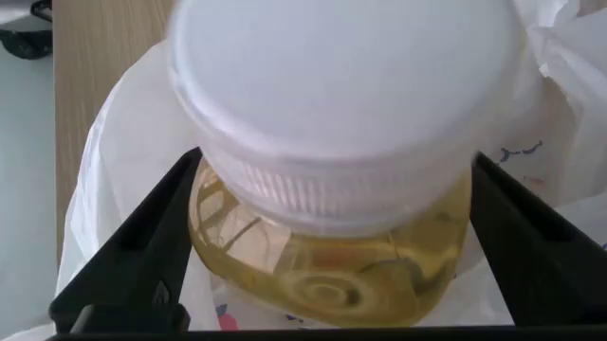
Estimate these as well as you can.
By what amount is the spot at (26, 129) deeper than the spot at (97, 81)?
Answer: 89.7 cm.
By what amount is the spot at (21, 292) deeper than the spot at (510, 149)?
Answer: 70.6 cm.
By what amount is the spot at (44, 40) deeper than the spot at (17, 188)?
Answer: 17.7 cm.
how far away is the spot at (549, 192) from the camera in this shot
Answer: 17.6 cm.
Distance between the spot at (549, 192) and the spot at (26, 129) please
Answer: 155.8 cm.
